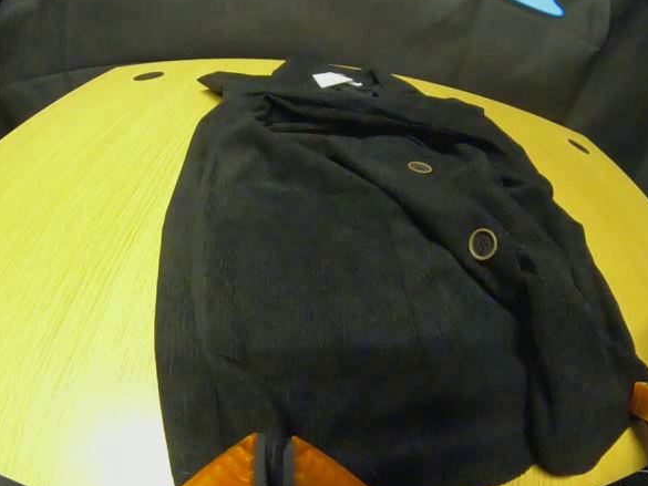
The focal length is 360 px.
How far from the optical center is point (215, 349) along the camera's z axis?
0.144m

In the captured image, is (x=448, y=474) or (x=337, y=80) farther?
(x=337, y=80)

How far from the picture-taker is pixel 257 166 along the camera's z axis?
24.7cm

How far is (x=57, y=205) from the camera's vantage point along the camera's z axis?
0.705 ft

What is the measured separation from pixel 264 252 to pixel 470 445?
0.155 metres

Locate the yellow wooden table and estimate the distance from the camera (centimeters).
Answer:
[16, 306], 14.6 centimeters

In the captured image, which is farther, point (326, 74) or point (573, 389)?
point (326, 74)

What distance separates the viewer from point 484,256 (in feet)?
0.646

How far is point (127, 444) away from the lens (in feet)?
0.354

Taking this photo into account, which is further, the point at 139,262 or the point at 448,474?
the point at 139,262

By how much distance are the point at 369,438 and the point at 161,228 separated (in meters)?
0.183

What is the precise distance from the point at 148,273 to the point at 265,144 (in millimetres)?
142

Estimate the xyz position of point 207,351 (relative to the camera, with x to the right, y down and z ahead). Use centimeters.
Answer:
(-5.2, 5.4, 14.3)

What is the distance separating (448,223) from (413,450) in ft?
0.496

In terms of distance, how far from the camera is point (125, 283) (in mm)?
172

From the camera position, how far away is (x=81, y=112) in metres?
0.361

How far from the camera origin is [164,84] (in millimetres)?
440

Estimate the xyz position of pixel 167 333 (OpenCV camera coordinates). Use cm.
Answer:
(-7.4, 4.8, 14.9)
